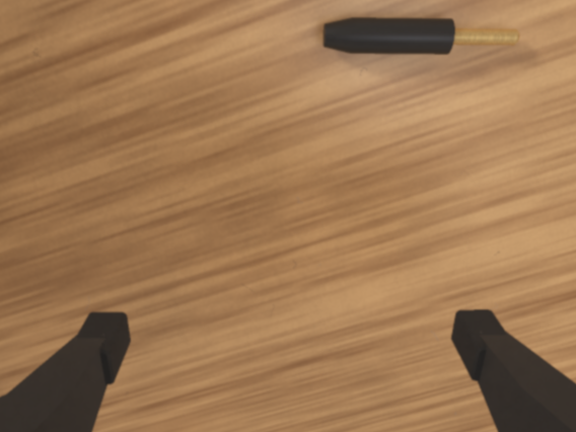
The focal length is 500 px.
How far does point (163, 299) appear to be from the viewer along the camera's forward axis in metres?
0.17

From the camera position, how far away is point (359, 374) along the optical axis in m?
0.19

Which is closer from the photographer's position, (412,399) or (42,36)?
(42,36)

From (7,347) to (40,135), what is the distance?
0.08 metres

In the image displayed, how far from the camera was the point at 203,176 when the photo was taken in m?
0.15

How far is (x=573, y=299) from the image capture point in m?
0.17

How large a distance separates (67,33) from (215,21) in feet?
0.13

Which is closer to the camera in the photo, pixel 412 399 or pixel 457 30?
pixel 457 30

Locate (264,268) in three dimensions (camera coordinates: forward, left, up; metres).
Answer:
(0.165, 0.008, -0.017)

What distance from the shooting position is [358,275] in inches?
6.60

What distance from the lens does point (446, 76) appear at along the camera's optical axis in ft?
0.46

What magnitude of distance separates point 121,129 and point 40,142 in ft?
0.08

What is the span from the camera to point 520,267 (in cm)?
16.8

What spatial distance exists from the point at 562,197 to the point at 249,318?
0.11m

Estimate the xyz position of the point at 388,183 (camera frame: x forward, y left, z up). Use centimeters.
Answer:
(15.3, -3.1, 1.0)

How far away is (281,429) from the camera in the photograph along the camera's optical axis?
0.650ft
